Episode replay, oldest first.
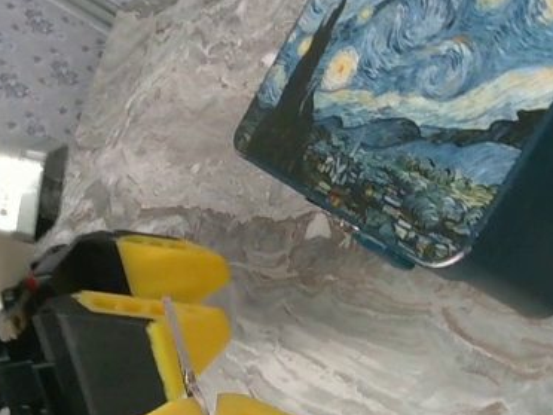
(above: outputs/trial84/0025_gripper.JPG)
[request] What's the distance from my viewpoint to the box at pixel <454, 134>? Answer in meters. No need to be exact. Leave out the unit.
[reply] 0.22
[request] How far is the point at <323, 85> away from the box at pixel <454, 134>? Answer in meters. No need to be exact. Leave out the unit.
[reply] 0.09
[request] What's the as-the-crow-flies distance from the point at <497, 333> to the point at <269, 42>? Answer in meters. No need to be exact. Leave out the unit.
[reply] 0.32
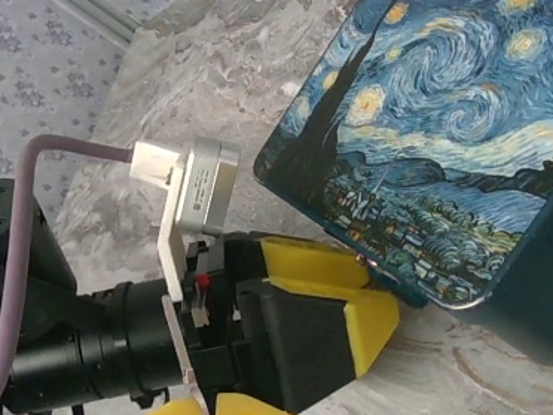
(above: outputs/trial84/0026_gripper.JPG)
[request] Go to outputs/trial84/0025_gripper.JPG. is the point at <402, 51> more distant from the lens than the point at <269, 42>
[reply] no
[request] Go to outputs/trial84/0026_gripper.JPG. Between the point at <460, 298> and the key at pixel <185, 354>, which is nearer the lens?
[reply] point at <460, 298>
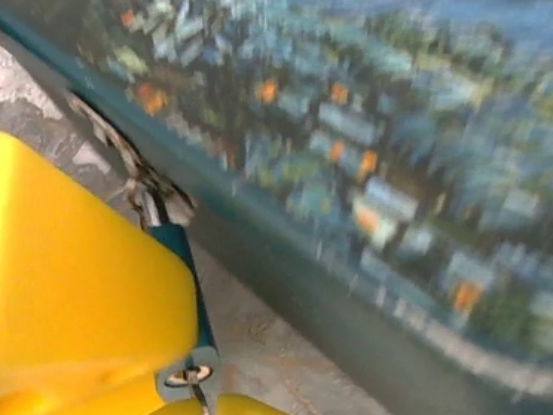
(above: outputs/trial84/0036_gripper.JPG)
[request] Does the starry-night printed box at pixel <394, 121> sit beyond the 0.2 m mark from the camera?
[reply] no
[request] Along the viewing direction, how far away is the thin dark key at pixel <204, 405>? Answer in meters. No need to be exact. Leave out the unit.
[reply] 0.09
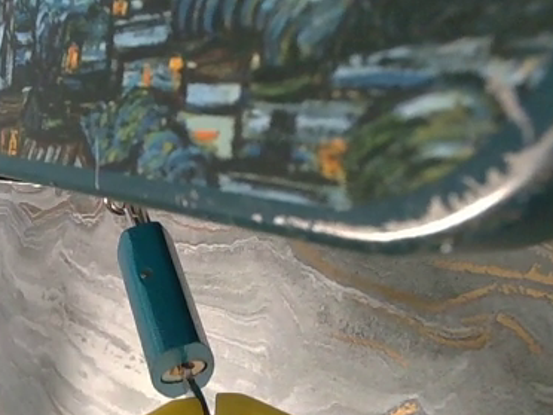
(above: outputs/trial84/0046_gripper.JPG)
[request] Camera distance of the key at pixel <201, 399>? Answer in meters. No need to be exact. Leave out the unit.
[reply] 0.09
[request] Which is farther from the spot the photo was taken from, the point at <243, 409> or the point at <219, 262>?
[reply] point at <219, 262>
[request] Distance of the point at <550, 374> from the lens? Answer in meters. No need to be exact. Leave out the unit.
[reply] 0.10
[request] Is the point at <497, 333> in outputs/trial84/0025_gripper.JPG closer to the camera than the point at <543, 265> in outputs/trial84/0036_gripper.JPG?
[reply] no
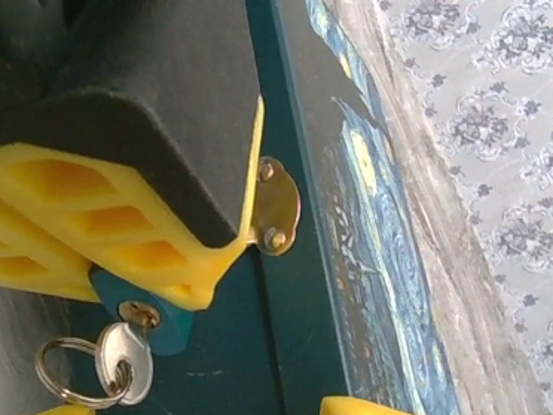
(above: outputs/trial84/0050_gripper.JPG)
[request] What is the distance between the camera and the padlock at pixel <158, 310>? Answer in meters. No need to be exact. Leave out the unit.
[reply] 0.10
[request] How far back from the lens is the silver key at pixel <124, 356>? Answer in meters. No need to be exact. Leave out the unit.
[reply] 0.10
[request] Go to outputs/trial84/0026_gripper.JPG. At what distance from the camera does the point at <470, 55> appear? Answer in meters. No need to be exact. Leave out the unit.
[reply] 0.26
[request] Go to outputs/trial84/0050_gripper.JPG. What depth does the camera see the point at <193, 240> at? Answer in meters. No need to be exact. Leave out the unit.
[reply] 0.08
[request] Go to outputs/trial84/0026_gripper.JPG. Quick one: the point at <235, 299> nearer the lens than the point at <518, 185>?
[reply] no
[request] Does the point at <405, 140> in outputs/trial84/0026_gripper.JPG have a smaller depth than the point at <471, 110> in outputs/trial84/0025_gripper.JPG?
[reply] no
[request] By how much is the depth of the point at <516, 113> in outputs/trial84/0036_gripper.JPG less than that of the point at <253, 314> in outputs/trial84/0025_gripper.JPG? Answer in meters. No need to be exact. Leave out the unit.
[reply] 0.30
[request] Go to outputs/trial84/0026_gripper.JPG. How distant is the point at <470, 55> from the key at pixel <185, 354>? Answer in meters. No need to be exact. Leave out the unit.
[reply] 0.18
